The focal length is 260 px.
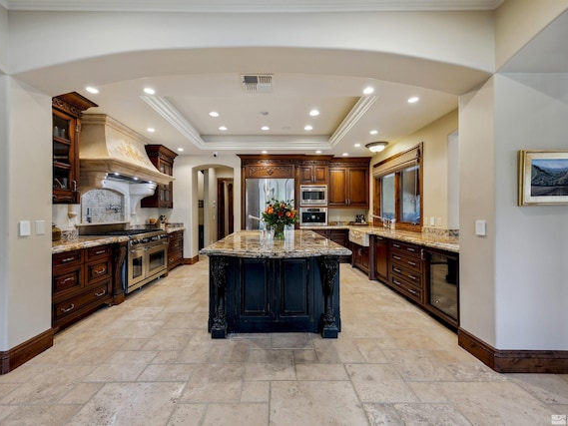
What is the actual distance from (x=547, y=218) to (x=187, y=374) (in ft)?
10.1

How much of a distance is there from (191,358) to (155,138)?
12.9ft

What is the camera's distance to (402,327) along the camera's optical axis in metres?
2.92

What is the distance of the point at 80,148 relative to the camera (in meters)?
3.51

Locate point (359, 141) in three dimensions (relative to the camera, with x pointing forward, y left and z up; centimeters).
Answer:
(507, -144, 138)

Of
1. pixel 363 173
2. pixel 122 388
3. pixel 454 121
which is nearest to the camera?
pixel 122 388

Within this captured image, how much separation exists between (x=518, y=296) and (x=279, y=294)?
6.59ft

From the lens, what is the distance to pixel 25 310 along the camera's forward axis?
2108 millimetres

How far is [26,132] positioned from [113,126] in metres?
1.89

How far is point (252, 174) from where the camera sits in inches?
244

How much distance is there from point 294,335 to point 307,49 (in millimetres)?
2606

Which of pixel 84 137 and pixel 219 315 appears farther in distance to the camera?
pixel 84 137

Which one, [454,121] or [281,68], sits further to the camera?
[454,121]

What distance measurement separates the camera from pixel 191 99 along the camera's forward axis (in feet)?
11.9

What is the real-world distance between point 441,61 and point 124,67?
2.59 m

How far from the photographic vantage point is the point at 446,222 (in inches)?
148

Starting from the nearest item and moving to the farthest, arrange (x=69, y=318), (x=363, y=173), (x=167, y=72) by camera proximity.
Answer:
(x=167, y=72) < (x=69, y=318) < (x=363, y=173)

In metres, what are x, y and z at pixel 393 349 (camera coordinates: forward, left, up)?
(2.43, -1.00, -1.25)

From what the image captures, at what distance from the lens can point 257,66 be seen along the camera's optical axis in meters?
2.27

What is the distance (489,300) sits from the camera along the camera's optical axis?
221 centimetres

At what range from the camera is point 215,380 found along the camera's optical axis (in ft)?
6.27

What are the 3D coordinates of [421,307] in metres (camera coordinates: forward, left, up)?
(3.48, -1.78, -1.23)
